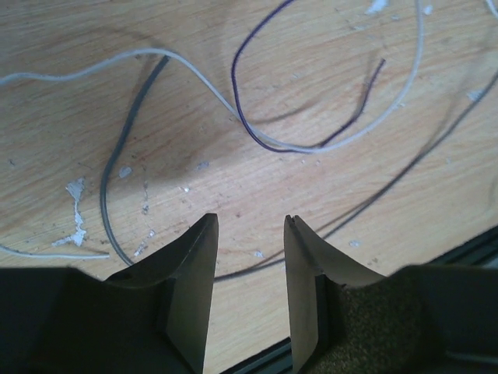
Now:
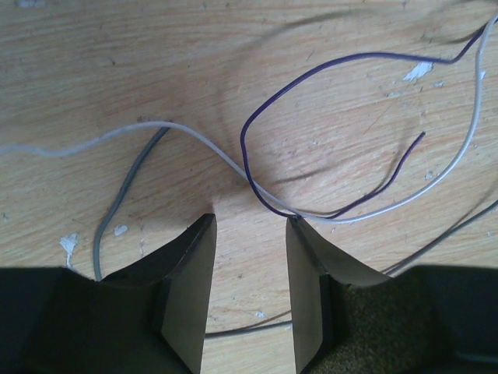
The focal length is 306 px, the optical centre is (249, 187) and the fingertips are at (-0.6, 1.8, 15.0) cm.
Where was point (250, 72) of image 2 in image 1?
[234, 7]
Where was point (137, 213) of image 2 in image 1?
[140, 154]
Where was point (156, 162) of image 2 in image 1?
[155, 99]
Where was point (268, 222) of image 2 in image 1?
[260, 158]
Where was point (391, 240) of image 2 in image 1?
[368, 171]
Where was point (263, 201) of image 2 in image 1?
[254, 137]
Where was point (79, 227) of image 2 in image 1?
[85, 171]
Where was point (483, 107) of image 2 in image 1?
[432, 39]
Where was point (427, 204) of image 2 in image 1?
[395, 134]
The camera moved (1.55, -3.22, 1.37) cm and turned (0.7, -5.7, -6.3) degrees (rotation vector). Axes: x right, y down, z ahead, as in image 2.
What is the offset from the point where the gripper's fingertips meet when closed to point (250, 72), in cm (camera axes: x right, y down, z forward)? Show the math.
Same point in image 1: (234, 7)
Lens distortion: small
With the camera's turn undone = (234, 7) rotated by (-0.7, 5.7, 6.3) degrees = (284, 13)
Shift in y = 13 − 72 = -59 px
Pixels from centre = 13 − 187 = -174 px
Depth = (focal length × move down − pixels from centre × move ahead) ÷ shift = (306 × (-3.22) − (-174) × 1.37) ÷ (-59) = (-985.32 − (-238.38)) ÷ (-59) = -746.94 ÷ (-59) = 12.7 cm
Right of the camera = (x − centre x) × depth ÷ focal length = (250 − 249) × 12.7 ÷ 306 = 0.0 cm
Down from the camera = (y − centre y) × depth ÷ focal length = (72 − 187) × 12.7 ÷ 306 = -4.8 cm
Offset = (right, down, depth) − fingertips = (0.0, -4.8, 12.7) − (-0.6, 1.8, 15.0) = (0.6, -6.6, -2.3) cm
Would the fingertips close on that exact spot? no
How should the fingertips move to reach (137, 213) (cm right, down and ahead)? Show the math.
Same point in image 1: (140, 154)
Lens distortion: small
With the camera's turn undone = (140, 154) rotated by (-0.7, 5.7, 6.3) degrees = (177, 149)
Shift in y = 149 − 213 = -64 px
Pixels from centre = 149 − 187 = -38 px
Depth = (focal length × move down − pixels from centre × move ahead) ÷ shift = (306 × (-3.22) − (-38) × 1.37) ÷ (-64) = (-985.32 − (-52.06)) ÷ (-64) = -933.26 ÷ (-64) = 14.6 cm
Right of the camera = (x − centre x) × depth ÷ focal length = (137 − 249) × 14.6 ÷ 306 = -5.3 cm
Down from the camera = (y − centre y) × depth ÷ focal length = (213 − 187) × 14.6 ÷ 306 = 1.2 cm
Offset = (right, down, depth) − fingertips = (-5.3, 1.2, 14.6) − (-0.6, 1.8, 15.0) = (-4.7, -0.6, -0.4) cm
Would the fingertips close on that exact spot? maybe
